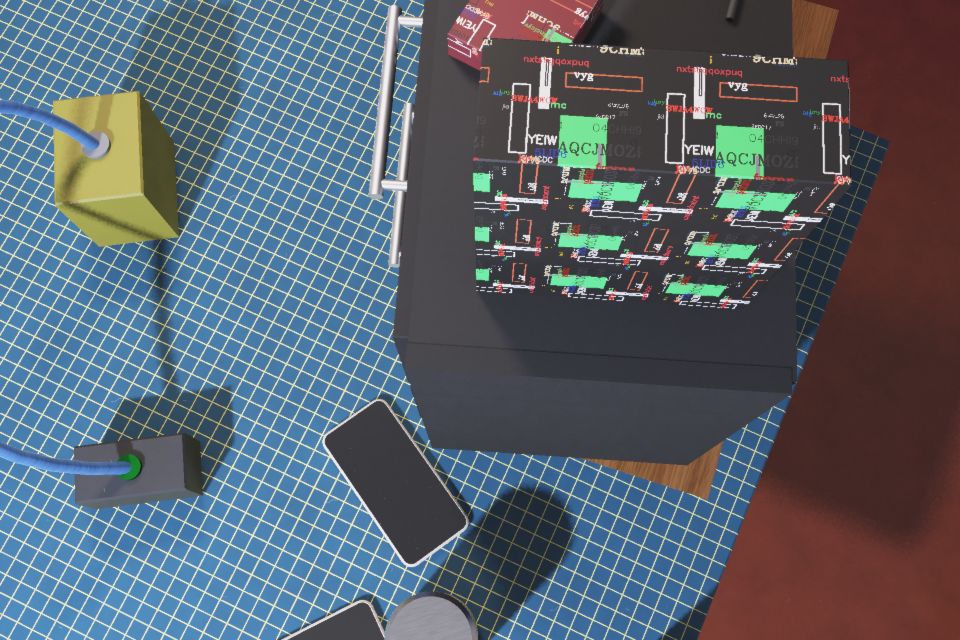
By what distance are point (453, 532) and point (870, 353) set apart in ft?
3.904

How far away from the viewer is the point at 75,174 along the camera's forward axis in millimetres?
918

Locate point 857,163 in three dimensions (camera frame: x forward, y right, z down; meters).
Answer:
(1.038, 0.382, -0.158)

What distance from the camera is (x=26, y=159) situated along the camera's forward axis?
104.4 cm

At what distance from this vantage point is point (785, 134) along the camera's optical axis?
46.0 cm

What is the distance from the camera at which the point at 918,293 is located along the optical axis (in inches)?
74.50

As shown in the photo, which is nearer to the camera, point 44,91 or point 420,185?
point 420,185

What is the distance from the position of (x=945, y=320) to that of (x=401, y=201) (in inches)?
52.31

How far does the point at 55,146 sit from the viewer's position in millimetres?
925

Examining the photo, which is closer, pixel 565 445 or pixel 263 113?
pixel 565 445

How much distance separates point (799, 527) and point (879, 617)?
0.194 metres

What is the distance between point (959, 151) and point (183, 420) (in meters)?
1.615

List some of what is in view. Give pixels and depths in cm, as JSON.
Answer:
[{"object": "phone", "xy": [395, 482], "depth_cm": 94.7}]

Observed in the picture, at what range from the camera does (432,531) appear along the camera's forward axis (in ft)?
3.068

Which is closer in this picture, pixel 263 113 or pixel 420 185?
pixel 420 185

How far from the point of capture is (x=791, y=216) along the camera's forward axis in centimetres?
49.3

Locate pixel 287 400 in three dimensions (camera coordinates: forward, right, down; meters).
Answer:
(0.976, -0.183, 0.077)

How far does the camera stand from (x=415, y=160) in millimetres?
694
